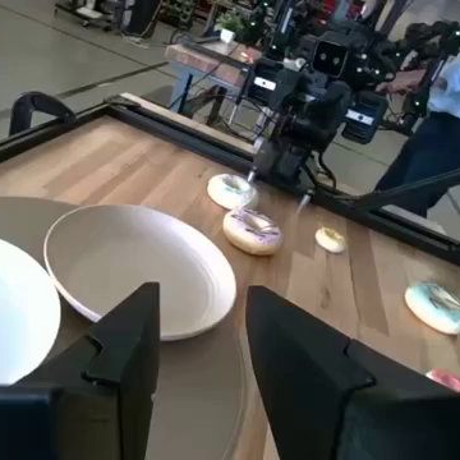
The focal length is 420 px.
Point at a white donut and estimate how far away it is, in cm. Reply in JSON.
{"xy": [231, 192], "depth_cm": 68.1}
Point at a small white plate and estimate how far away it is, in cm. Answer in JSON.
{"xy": [118, 247], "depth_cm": 47.6}
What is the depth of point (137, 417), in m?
0.072
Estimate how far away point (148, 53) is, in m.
5.389
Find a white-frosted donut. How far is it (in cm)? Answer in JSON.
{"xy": [445, 313], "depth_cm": 55.5}
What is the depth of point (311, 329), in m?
0.079
